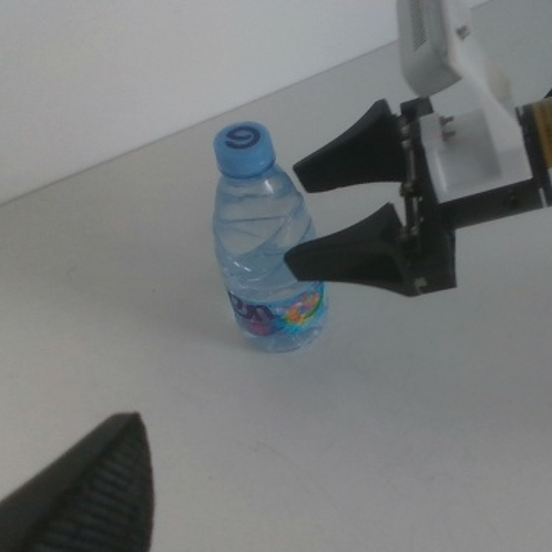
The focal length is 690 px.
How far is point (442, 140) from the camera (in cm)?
35.8
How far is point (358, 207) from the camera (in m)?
0.59
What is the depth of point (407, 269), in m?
0.35
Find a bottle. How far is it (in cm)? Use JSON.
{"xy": [266, 244], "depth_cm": 41.8}
